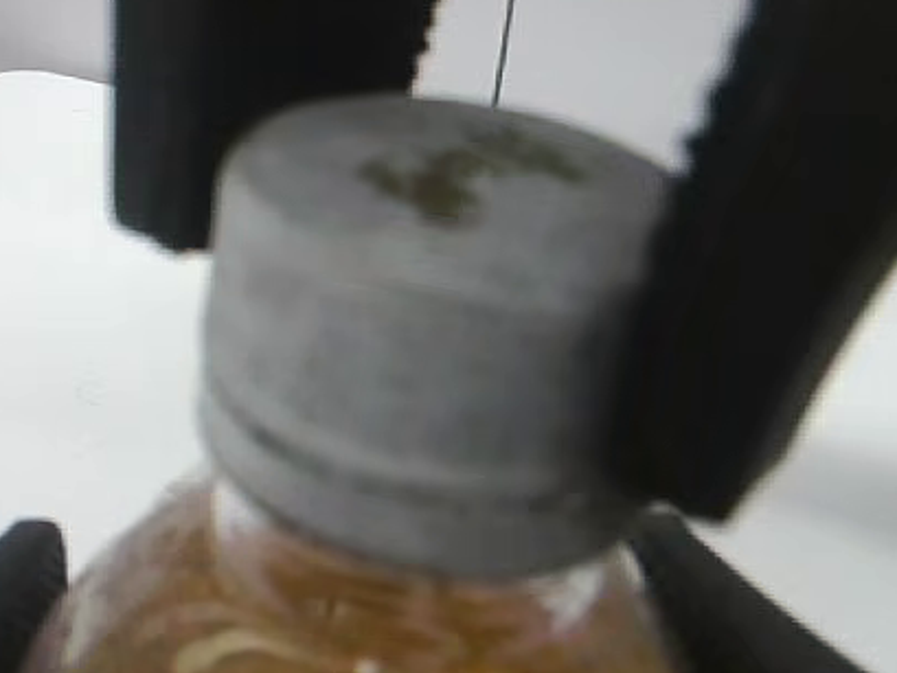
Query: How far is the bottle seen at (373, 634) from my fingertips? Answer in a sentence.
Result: Measured at the fingertips, my distance to the bottle seen at (373, 634) is 4.5 cm.
